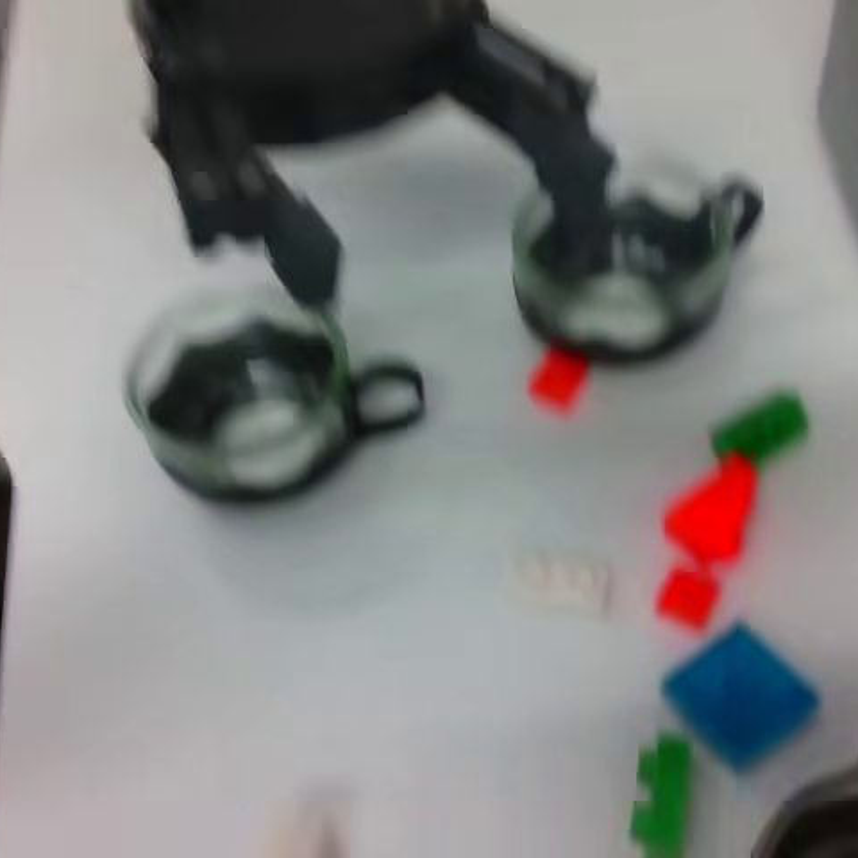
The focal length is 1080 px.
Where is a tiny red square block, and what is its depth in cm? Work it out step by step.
Pixel: (687, 599)
Edge pixels: (663, 585), (714, 607)
Span in the image = √((714 - 663)² + (607 - 585)²) = 56 px
Real span ≈ 1.6 cm
Distance from the camera = focal length · real span / span in the image = 1080 · 1.6 / 56 = 30.9 cm
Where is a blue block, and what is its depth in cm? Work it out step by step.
Pixel: (735, 692)
Edge pixels: (697, 734), (782, 661)
Span in the image = √((782 - 697)² + (734 - 661)²) = 112 px
Real span ≈ 3.3 cm
Distance from the camera = focal length · real span / span in the image = 1080 · 3.3 / 112 = 31.8 cm
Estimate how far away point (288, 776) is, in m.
0.323
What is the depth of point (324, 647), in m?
0.347
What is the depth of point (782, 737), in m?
0.306
